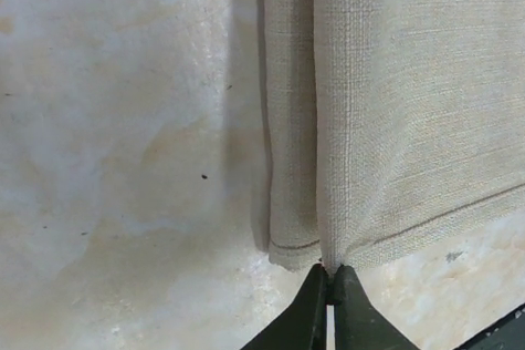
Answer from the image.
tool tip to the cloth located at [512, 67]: 4 inches
